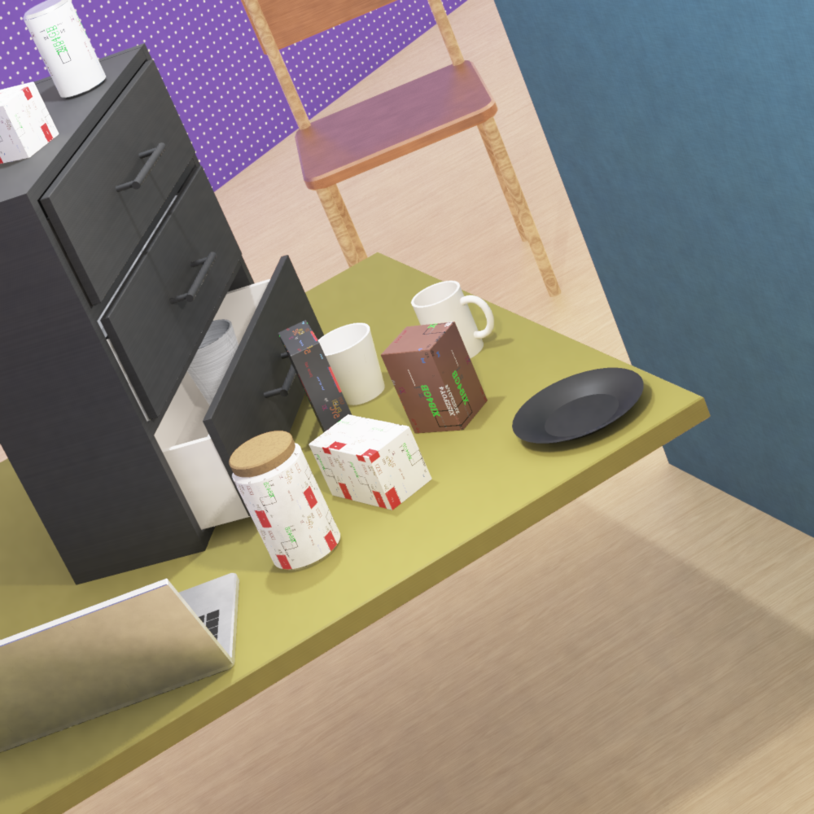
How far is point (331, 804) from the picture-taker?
311.0 cm

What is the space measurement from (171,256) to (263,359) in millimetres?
184

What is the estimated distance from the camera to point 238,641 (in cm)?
233.7

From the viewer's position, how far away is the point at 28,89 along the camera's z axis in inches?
99.12

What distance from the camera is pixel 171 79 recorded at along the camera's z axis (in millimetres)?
5991

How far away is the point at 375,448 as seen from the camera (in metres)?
2.458

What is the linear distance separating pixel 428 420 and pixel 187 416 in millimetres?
460

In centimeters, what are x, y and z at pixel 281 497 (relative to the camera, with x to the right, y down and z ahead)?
(-14.7, 10.6, 238.5)

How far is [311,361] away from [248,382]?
0.121m

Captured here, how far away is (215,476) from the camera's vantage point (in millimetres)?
2550

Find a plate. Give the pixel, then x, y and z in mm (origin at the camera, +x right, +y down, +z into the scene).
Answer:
(578, 405), at (212, -2, 2523)

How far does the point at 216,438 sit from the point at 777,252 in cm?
86.5

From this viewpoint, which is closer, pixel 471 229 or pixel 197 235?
pixel 197 235

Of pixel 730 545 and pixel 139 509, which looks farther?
pixel 730 545

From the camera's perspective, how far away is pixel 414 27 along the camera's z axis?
675.3cm

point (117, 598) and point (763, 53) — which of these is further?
point (763, 53)

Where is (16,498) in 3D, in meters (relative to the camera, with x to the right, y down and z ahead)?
(-0.567, 0.133, 2.956)

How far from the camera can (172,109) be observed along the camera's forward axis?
2.828 meters
